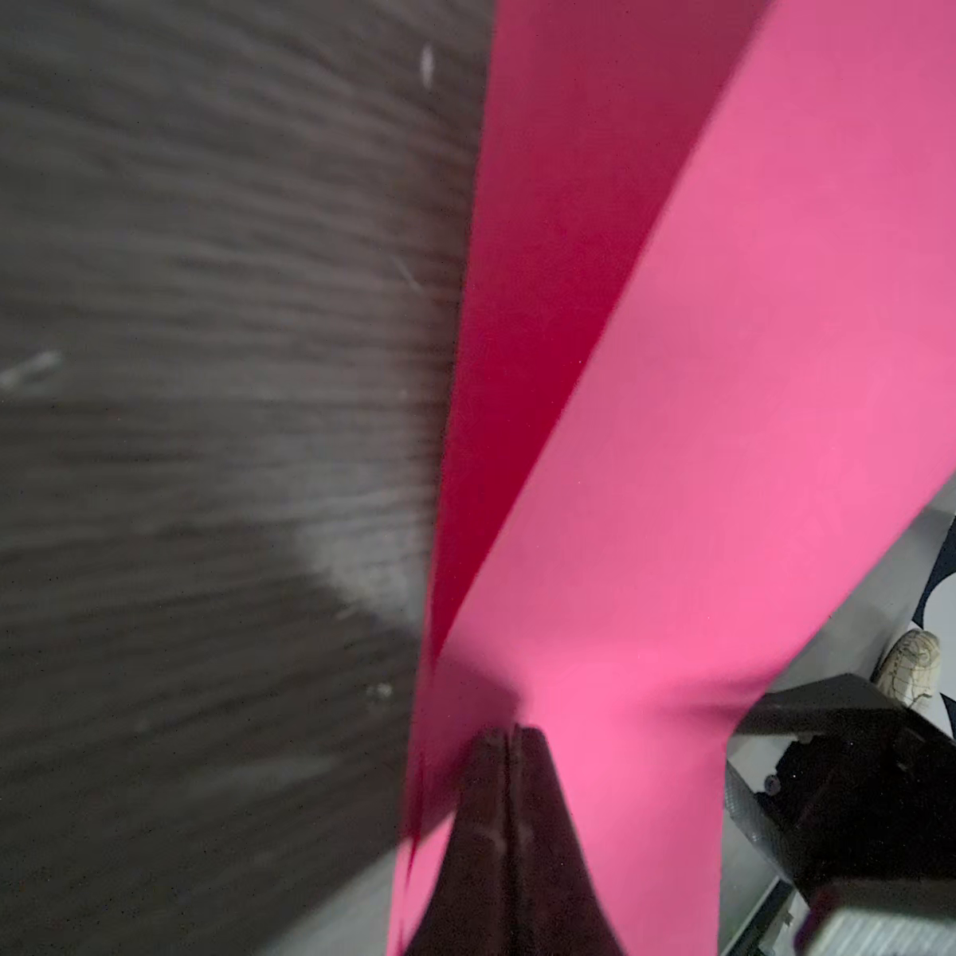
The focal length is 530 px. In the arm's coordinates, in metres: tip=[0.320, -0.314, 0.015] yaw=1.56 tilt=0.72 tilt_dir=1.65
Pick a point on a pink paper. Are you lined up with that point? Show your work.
Pink paper: pixel (938, 164)
Going straight down, the gripper lands at: (494, 760)
Gap right in the image ≈ 0.038 m
Gap up in the image ≈ 0.088 m
Image right, in the arm's axes = (cos(yaw), sin(yaw)) = (cos(1.56), sin(1.56)) = (0.011, 1.000)
Image up, in the arm's axes = (-sin(yaw), cos(yaw)) = (-1.000, 0.011)
Move = gap right × image right + gap up × image up = 0.038 × (0.011, 1.000) + 0.088 × (-1.000, 0.011) = (-0.088, 0.039) m
New position = tip + move = (0.320, -0.314) + (-0.088, 0.039) = (0.232, -0.275) m
Distance to move = √((-0.088)² + 0.039²) = 0.096 m
Lined up (within 0.02 m)? 0.096 ≥ 0.02, so no
